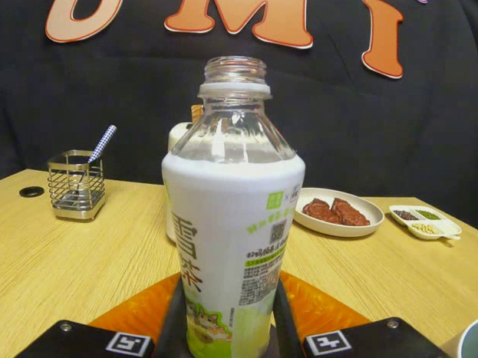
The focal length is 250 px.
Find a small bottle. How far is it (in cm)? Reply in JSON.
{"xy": [232, 165], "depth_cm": 8.1}
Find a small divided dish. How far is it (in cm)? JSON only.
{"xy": [413, 215], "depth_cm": 42.4}
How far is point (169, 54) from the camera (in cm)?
48.9
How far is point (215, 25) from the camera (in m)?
0.48
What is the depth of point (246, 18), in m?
0.48
